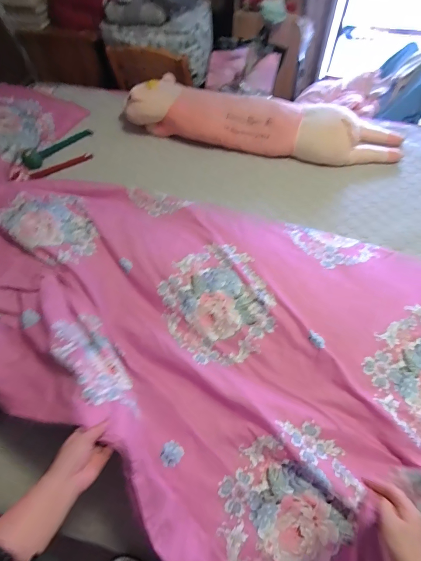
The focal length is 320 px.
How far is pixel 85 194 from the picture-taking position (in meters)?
1.13

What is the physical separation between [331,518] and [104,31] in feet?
6.59

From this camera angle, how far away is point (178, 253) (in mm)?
988

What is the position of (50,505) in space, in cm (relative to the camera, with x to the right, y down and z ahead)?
(-21.4, 30.2, 42.6)

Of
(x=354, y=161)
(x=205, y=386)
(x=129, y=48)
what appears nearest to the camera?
(x=205, y=386)

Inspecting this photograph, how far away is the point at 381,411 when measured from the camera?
2.455 feet

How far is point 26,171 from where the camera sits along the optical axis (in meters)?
1.29

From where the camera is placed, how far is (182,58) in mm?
1511

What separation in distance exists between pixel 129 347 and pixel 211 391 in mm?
259

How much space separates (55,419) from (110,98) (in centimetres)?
150.5

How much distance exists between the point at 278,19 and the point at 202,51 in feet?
1.30

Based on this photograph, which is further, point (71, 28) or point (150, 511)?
point (71, 28)

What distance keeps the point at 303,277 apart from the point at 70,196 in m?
0.82

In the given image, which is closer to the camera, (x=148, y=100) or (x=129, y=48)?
(x=148, y=100)

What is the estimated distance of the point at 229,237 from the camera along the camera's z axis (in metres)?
1.02

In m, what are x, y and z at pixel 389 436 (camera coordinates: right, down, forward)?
(0.407, 0.354, 0.724)

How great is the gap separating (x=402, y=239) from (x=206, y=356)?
0.76 metres

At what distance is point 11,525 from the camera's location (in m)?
0.39

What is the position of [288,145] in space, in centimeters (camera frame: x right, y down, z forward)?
(31.7, -54.5, 129.0)

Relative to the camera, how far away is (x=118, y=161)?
4.425ft

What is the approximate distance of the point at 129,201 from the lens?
1.13 metres

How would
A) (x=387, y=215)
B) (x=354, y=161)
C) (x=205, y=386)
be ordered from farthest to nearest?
(x=354, y=161)
(x=387, y=215)
(x=205, y=386)

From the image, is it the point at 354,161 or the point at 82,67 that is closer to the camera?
the point at 354,161
